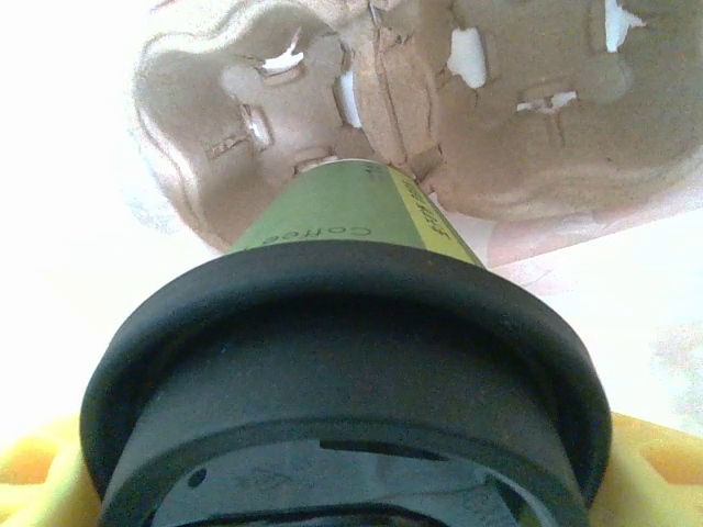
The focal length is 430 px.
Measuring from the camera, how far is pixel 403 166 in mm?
156

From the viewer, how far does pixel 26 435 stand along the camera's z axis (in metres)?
0.070

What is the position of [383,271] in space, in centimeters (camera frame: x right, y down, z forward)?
(0.3, 0.1, 5.3)

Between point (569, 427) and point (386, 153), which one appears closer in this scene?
point (569, 427)

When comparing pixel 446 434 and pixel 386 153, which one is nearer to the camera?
pixel 446 434

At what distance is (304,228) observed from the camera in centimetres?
7.7

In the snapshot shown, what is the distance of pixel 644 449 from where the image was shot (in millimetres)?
68

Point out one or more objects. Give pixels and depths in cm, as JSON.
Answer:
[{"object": "round black plastic lid", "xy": [352, 340], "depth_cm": 5.2}, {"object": "small paper cup", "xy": [341, 220], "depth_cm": 8.0}, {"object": "moulded brown pulp carrier", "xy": [527, 121], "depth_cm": 14.9}]

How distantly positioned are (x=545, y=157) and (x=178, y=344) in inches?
5.49

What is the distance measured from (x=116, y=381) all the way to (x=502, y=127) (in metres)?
0.140

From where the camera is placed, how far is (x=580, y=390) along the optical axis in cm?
6.1

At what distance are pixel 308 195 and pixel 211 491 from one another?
0.214ft

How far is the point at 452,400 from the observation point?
0.049 metres

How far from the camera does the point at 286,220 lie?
87 mm

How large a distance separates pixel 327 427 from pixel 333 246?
23 millimetres

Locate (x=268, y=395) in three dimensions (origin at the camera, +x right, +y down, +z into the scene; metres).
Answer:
(-0.010, 0.015, 0.049)

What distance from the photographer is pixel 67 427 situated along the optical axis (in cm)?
7.3

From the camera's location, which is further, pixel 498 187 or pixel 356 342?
pixel 498 187
